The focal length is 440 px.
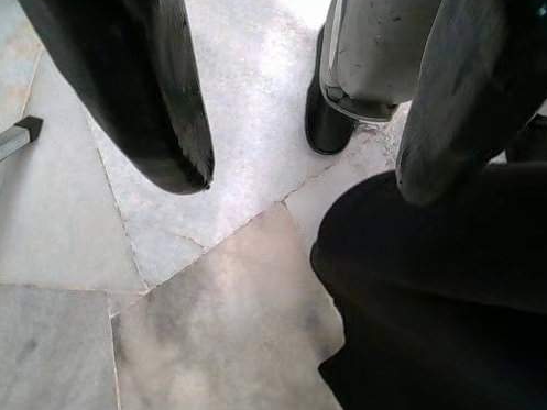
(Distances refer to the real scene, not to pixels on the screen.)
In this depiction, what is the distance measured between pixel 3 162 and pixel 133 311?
0.275 meters

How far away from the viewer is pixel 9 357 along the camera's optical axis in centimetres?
61.5

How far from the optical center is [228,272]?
62.8cm

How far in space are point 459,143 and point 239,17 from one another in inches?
25.34

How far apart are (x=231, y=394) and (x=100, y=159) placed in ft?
1.243

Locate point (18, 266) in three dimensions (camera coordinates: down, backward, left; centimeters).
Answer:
(8.6, -62.3, 35.3)

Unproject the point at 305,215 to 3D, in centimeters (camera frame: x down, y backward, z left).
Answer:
(1.6, -63.4, -4.6)

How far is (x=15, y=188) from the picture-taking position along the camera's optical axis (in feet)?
2.070

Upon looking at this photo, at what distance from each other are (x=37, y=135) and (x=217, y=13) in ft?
1.006

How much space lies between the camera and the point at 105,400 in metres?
0.611

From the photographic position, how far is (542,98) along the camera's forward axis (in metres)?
0.063

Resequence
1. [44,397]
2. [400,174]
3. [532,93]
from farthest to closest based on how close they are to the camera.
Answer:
1. [44,397]
2. [400,174]
3. [532,93]

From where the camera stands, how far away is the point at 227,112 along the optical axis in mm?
645

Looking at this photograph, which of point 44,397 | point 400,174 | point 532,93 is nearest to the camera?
point 532,93

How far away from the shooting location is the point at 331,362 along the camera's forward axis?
1.866 ft

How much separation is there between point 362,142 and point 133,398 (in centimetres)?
48.7

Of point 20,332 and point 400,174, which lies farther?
point 20,332

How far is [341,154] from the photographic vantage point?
2.105 ft

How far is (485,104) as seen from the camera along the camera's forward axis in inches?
2.57

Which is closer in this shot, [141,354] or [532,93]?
[532,93]

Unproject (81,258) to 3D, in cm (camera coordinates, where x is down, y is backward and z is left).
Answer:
(7.6, -62.5, 26.6)

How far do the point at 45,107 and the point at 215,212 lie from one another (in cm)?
27.8

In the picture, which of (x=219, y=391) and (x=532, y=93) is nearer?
(x=532, y=93)
